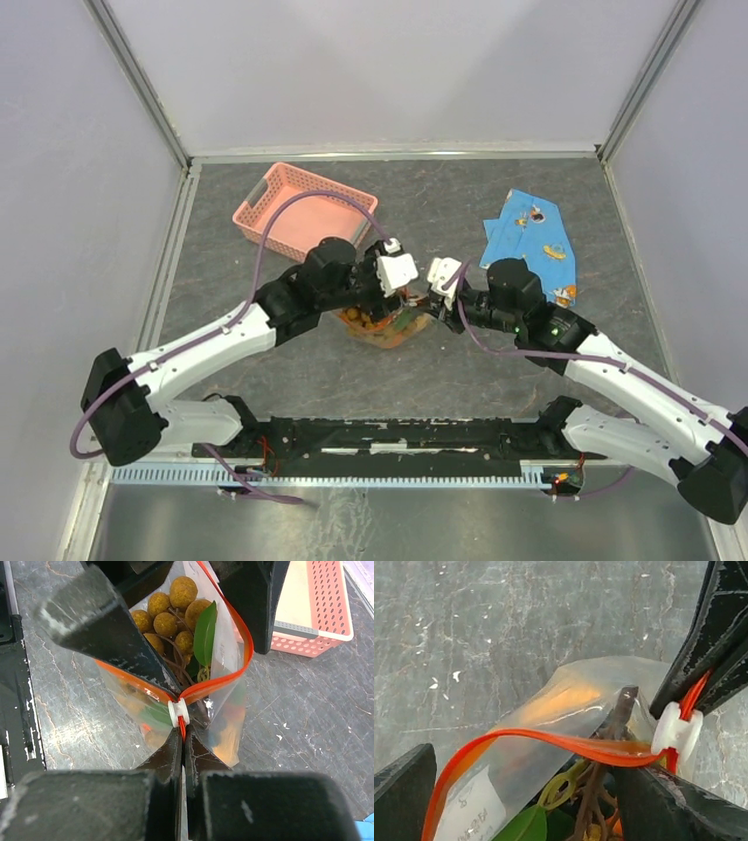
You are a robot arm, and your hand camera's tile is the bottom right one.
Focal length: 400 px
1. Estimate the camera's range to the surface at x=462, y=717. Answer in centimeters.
37.2 centimetres
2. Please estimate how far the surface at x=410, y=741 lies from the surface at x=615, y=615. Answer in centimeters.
22.5 centimetres
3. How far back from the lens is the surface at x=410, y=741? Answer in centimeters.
37.7 centimetres
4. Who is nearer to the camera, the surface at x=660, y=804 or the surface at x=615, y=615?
the surface at x=660, y=804
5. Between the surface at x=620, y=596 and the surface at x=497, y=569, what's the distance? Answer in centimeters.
12.8 centimetres
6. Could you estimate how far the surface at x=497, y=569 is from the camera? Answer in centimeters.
40.3 centimetres
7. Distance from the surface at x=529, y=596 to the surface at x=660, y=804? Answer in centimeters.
32.2 centimetres
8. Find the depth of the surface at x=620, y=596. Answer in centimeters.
37.0 centimetres
